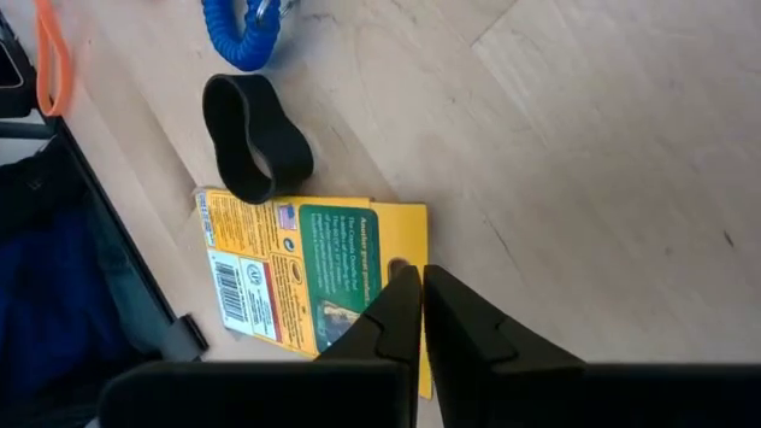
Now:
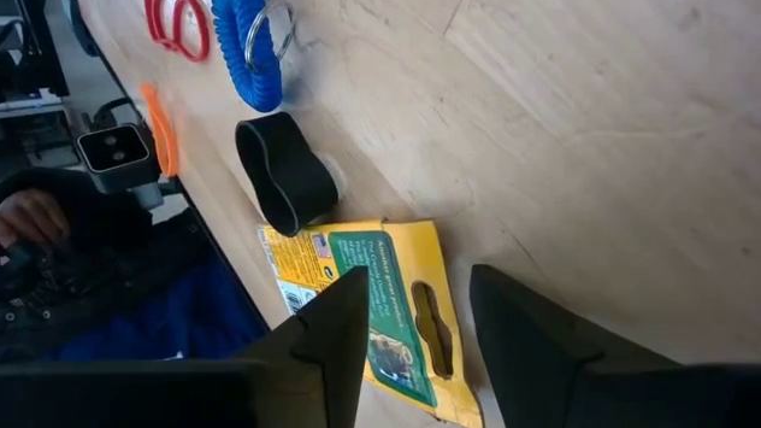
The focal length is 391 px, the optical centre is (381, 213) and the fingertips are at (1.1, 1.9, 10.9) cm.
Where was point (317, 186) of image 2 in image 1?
[295, 156]
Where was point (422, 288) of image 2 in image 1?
[398, 265]
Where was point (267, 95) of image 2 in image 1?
[257, 54]
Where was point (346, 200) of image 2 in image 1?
[318, 175]
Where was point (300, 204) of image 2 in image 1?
[280, 171]
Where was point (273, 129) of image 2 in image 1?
[259, 91]
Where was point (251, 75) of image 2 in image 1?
[243, 29]
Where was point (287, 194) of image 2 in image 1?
[269, 159]
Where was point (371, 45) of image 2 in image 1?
[390, 35]
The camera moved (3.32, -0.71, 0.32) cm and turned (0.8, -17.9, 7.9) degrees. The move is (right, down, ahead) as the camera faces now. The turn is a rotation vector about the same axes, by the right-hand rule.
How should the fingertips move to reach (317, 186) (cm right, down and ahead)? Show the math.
Same point in image 1: (295, 156)
Lens distortion: small
Without the rotation = (295, 156) rotated by (-0.8, 17.9, -7.9) degrees = (412, 166)
Disparity in x = 412 - 317 = 95 px
Pixels from centre = 412 - 381 = 31 px
Depth = (focal length * move right - pixels from centre * move ahead) / disparity = (391 * 3.32 - 31 * 0.32) / 95 = (1298.12 - 9.92) / 95 = 1288.2 / 95 = 13.6 cm
Right of the camera = (x - centre x) * depth / focal length = (317 - 381) * 13.6 / 391 = -2.2 cm
Down from the camera = (y - centre y) * depth / focal length = (186 - 213) * 13.6 / 391 = -0.9 cm
Offset = (right, down, depth) - fingertips = (-2.2, -0.9, 13.6) - (1.1, 1.9, 10.9) = (-3.3, -2.8, 2.7) cm
Between the fingers? no
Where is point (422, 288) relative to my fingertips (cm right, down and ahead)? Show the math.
Same point in image 1: (398, 265)
Lens distortion: small
Without the rotation = (398, 265) rotated by (-0.8, 17.9, -7.9) degrees = (534, 262)
Disparity in x = 534 - 422 = 112 px
Pixels from centre = 534 - 381 = 153 px
Depth = (focal length * move right - pixels from centre * move ahead) / disparity = (391 * 3.32 - 153 * 0.32) / 112 = (1298.12 - 48.96) / 112 = 1249.16 / 112 = 11.2 cm
Right of the camera = (x - centre x) * depth / focal length = (422 - 381) * 11.2 / 391 = 1.2 cm
Down from the camera = (y - centre y) * depth / focal length = (288 - 213) * 11.2 / 391 = 2.1 cm
Offset = (right, down, depth) - fingertips = (1.2, 2.1, 11.2) - (1.1, 1.9, 10.9) = (0.1, 0.2, 0.3) cm
Between the fingers? yes
